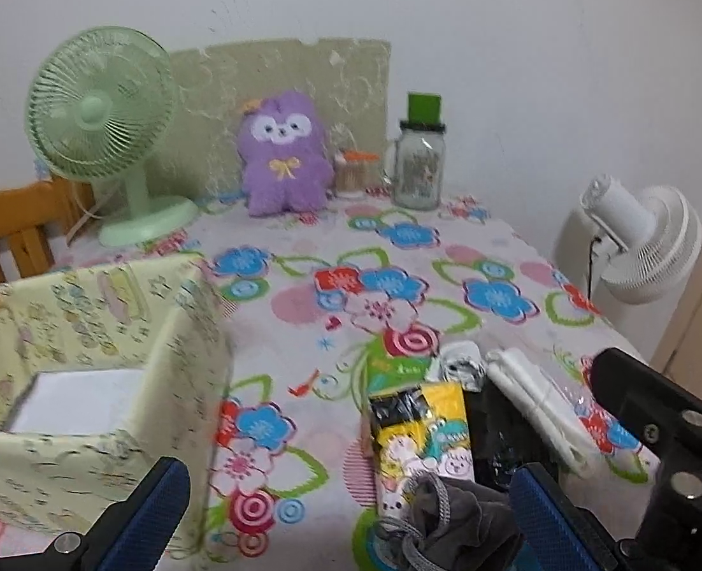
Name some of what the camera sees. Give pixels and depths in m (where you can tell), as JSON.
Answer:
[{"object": "pale yellow fabric box", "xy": [70, 376], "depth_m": 0.257}, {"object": "green-lidded glass jar", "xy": [420, 159]}, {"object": "green desk fan", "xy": [108, 127], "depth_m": 0.393}, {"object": "purple plush", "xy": [286, 152], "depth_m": 0.558}, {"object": "yellow cartoon packet", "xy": [423, 433], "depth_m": 0.187}, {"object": "green packet", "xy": [398, 366], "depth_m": 0.290}]

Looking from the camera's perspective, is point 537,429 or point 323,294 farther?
point 323,294

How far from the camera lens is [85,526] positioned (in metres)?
0.137

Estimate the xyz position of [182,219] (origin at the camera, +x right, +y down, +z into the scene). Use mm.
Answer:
(-257, -109, 562)

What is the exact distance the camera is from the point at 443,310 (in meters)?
0.362

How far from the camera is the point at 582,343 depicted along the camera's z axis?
325 millimetres

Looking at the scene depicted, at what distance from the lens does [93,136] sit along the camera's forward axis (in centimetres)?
39.1

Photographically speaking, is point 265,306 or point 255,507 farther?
point 265,306

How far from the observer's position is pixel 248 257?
45.6 cm

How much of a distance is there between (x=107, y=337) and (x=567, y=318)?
0.416m

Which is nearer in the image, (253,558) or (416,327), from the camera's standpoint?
(253,558)

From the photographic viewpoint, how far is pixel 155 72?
395mm

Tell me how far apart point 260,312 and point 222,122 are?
17.31 inches

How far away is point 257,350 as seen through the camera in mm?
307

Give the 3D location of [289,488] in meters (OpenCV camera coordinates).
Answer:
(-0.035, 0.115, 0.200)

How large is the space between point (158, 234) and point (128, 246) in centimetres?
4.9

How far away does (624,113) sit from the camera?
697 mm

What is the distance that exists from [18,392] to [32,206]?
54.8 cm
